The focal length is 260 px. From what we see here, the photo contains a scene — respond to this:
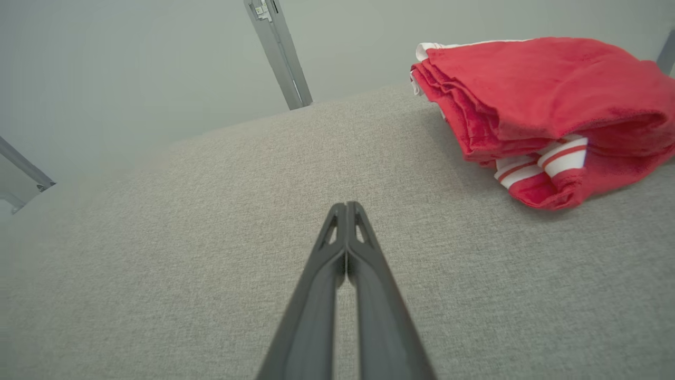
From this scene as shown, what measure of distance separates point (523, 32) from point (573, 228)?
63.7cm

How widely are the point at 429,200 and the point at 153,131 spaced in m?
0.838

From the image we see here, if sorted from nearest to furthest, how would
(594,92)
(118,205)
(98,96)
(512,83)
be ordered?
(594,92), (512,83), (118,205), (98,96)

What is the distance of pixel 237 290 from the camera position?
188mm

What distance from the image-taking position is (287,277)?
0.185m

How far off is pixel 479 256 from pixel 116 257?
1.038 ft

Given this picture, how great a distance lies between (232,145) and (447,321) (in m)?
0.322

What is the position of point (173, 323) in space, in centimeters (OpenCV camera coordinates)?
(-11.7, 9.7, 18.3)

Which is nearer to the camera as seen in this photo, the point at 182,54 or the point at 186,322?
the point at 186,322

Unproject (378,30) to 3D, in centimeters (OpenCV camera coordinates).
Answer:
(9.5, -36.0, 58.8)

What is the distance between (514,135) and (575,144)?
1.47 inches

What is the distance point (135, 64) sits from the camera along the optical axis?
24.67 inches

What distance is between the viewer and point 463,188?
0.199 meters

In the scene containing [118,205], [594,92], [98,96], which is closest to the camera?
[594,92]

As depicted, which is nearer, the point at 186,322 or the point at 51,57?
the point at 186,322

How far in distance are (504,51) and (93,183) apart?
1.867 feet

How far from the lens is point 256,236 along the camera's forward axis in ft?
0.713

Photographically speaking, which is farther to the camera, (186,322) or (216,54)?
(216,54)

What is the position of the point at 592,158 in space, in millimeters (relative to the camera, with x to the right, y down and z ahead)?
(169, -20, 166)

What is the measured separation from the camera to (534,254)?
0.504ft

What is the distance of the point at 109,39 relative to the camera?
1.929 ft

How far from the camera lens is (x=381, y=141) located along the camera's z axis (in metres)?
0.267

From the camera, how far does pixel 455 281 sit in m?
0.154
